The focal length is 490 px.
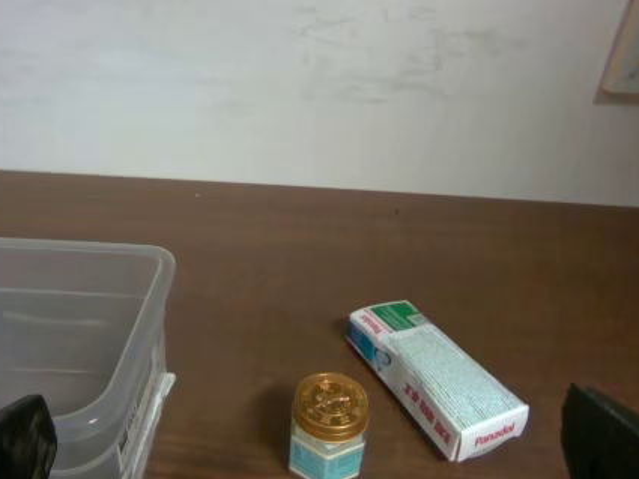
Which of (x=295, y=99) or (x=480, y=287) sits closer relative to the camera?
(x=480, y=287)

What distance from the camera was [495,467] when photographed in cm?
28.8

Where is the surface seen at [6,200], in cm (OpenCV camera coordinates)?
(-35.6, -4.5, 53.1)

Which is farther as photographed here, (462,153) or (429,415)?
(462,153)

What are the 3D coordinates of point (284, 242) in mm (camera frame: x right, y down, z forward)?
(-36, 3, 499)

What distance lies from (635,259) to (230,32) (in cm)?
49.4

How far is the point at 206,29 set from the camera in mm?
530

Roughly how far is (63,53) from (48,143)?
0.117 metres

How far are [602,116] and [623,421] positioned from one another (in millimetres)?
611

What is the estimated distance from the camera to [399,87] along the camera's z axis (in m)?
0.568

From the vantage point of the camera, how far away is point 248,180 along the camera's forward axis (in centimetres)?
62.2

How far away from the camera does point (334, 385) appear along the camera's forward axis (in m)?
0.261

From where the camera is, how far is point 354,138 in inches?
23.53

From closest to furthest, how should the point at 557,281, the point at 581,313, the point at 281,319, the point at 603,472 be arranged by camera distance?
the point at 603,472 < the point at 281,319 < the point at 581,313 < the point at 557,281

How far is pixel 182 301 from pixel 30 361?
0.122 m

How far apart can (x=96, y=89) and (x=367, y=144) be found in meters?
0.329

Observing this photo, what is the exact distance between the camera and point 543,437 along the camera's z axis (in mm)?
310

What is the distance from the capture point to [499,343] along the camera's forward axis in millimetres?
389

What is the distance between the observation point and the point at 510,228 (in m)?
0.569

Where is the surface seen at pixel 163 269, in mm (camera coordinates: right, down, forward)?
(-84, 16, 257)

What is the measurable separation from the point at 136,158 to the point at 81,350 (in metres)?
0.354

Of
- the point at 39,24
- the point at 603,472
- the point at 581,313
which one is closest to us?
the point at 603,472

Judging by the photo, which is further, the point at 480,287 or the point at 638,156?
the point at 638,156
